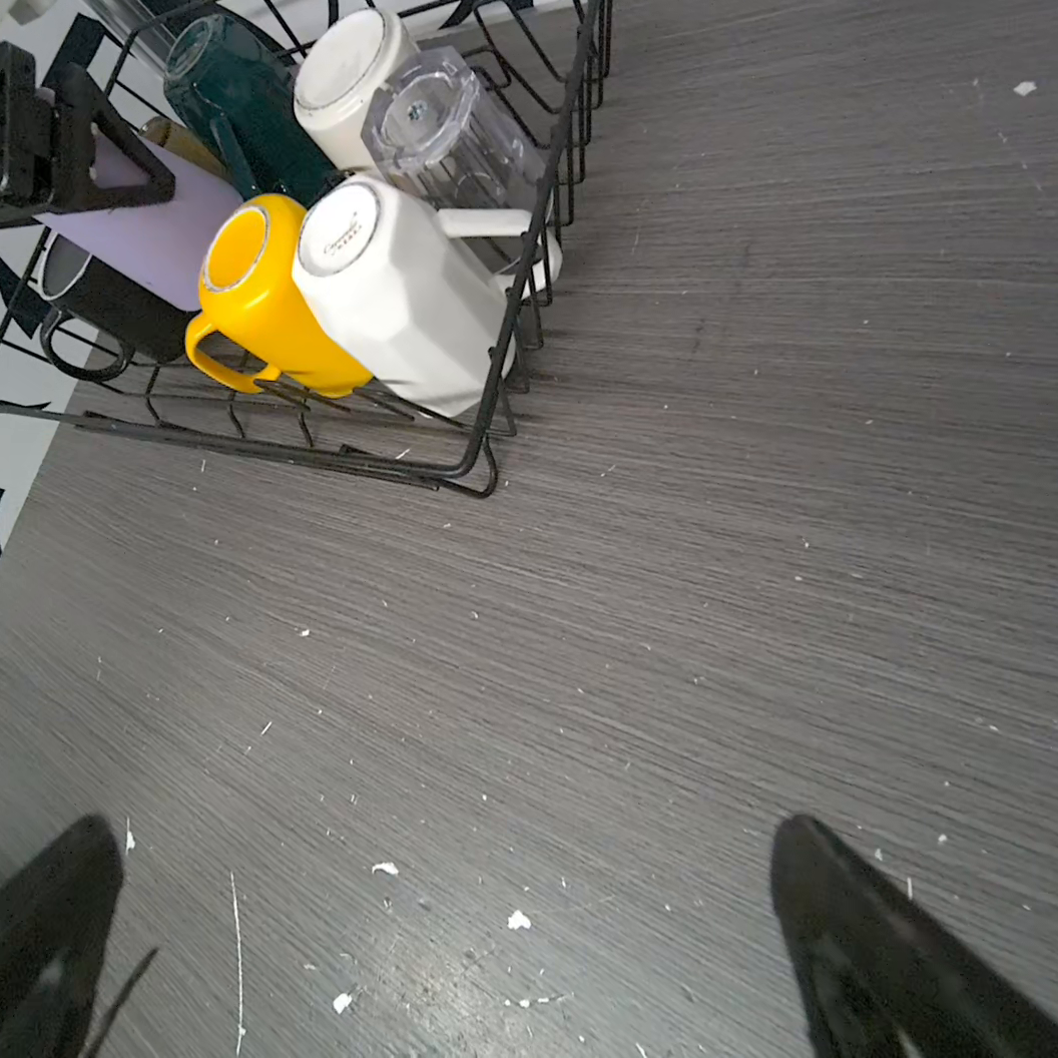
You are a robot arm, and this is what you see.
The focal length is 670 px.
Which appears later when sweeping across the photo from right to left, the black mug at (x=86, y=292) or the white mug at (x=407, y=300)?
the black mug
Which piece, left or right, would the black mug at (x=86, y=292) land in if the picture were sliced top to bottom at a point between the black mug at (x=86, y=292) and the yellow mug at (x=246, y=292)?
left
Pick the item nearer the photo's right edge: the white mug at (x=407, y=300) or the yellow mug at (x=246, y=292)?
the white mug
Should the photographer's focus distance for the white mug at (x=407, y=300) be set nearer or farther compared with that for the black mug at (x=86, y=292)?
nearer
